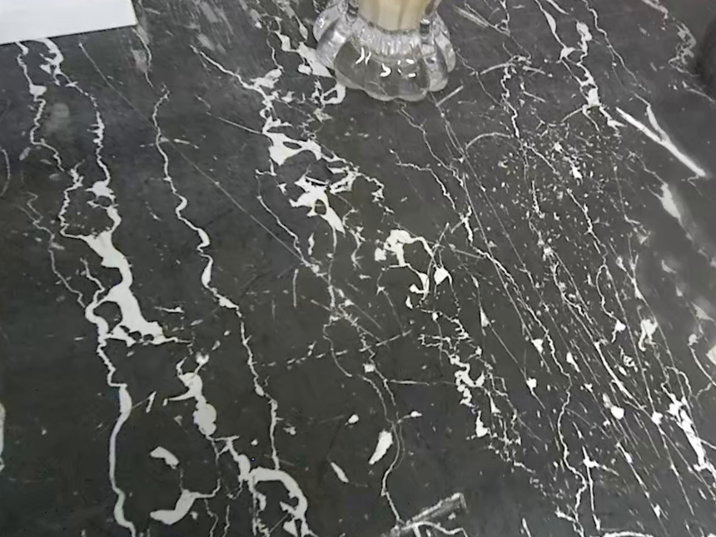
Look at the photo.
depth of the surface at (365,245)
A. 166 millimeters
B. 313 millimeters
B. 313 millimeters
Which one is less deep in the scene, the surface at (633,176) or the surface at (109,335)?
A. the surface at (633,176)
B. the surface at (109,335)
B. the surface at (109,335)
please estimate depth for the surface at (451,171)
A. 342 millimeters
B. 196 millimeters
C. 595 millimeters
A. 342 millimeters
